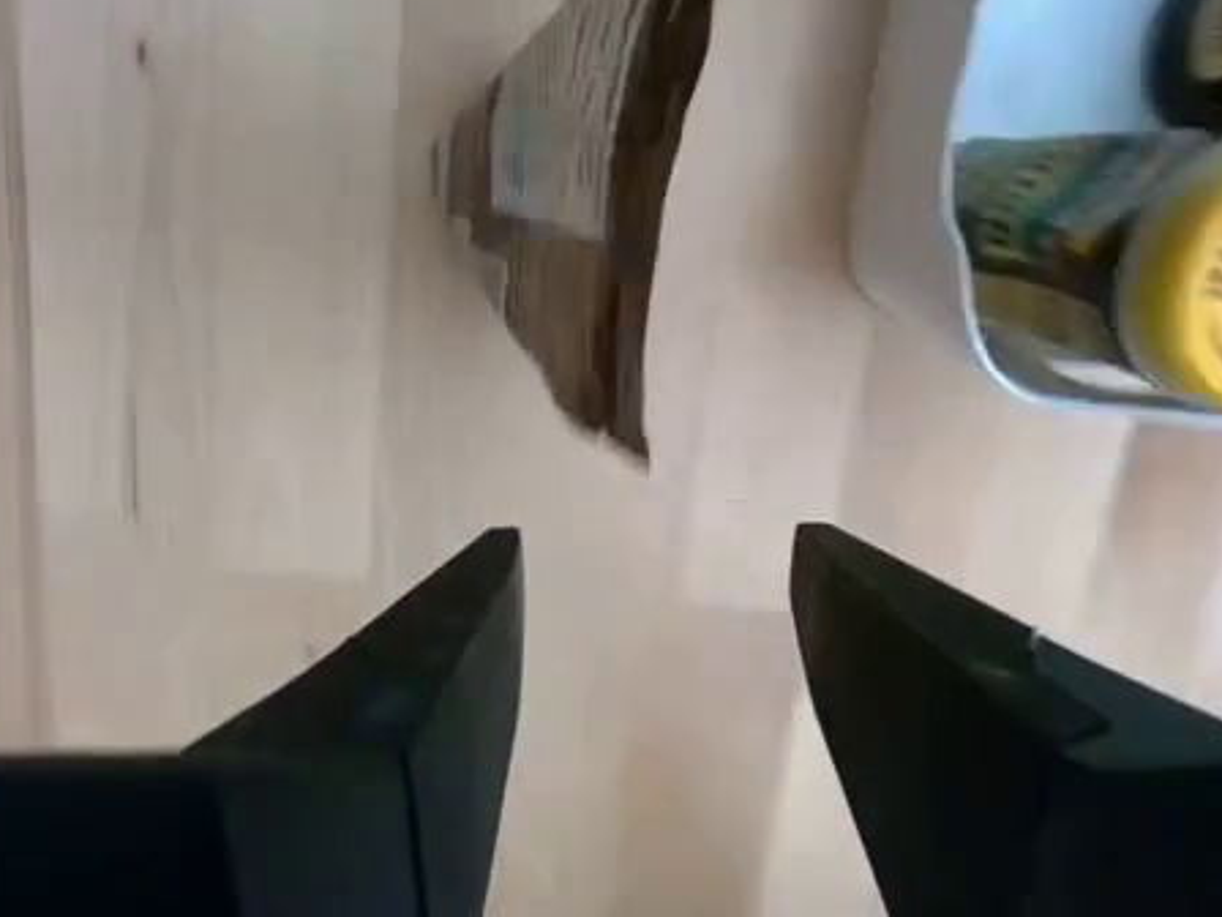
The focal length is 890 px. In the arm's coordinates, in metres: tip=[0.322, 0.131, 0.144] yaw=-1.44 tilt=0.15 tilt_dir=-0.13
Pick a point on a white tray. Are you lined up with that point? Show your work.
White tray: at (1018, 25)
Spot straight below the gripper: (592, 378)
Gap right in the picture ≈ 0.112 m
Gap up in the picture ≈ 0.094 m
Picture right, in the arm's axes = (cos(yaw), sin(yaw)) = (cos(-1.44), sin(-1.44)) = (0.130, -0.991)
Picture up, in the arm's axes = (-sin(yaw), cos(yaw)) = (0.991, 0.130)
Move = gap right × picture right + gap up × picture up = 0.112 × (0.130, -0.991) + 0.094 × (0.991, 0.130) = (0.108, -0.099) m
New position = tip + move = (0.322, 0.131) + (0.108, -0.099) = (0.430, 0.032) m
Length of the move = √(0.108² + (-0.099)²) = 0.147 m
Lined up (within 0.02 m)? 0.147 ≥ 0.02, so no
